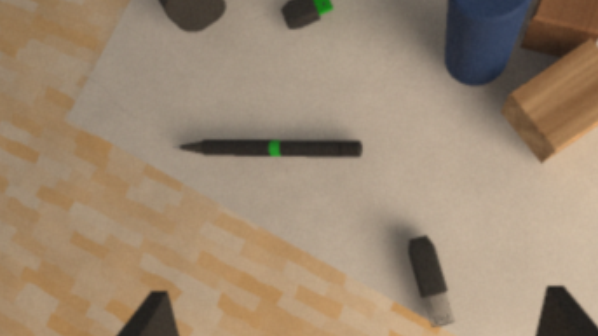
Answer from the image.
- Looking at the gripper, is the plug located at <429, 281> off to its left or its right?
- Right.
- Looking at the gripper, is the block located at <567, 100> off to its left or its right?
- Right.
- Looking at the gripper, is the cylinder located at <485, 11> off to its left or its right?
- Right.
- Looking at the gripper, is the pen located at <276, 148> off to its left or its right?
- Left.
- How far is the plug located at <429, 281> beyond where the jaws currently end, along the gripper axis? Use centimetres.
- Approximately 7.2 cm.
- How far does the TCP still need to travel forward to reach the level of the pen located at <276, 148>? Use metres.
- Approximately 0.127 m.
